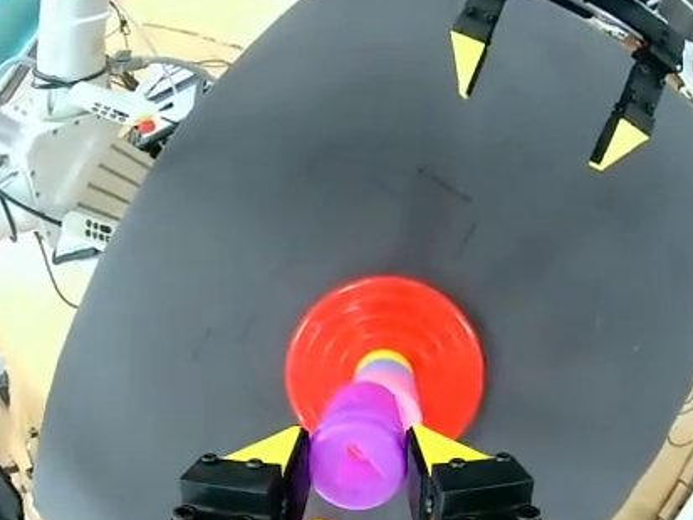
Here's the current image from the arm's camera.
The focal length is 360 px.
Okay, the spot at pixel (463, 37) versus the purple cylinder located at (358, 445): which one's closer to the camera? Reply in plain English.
The purple cylinder located at (358, 445), by the look of it.
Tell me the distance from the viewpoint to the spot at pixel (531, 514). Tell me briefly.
6.0 centimeters or so.
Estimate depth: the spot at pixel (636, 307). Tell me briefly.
26.0 centimeters from the camera.
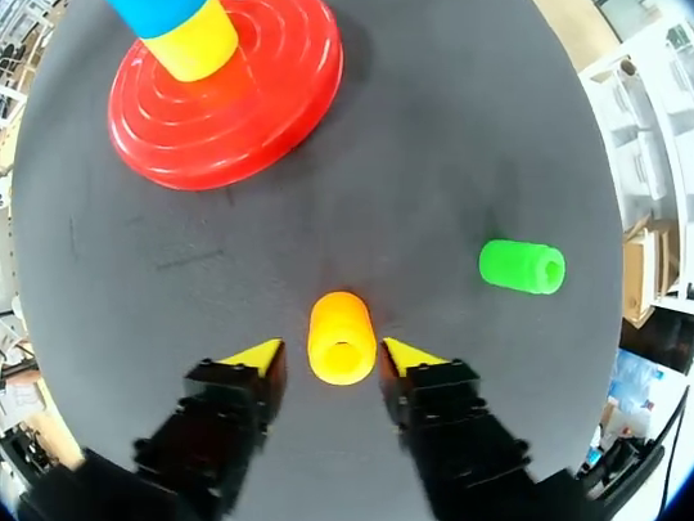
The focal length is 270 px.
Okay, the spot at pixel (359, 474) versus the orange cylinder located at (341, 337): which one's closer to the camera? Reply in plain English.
The orange cylinder located at (341, 337), by the look of it.
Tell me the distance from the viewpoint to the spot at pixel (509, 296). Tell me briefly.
15.7 centimeters or so.
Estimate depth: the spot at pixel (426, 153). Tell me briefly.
14.7 centimeters from the camera.
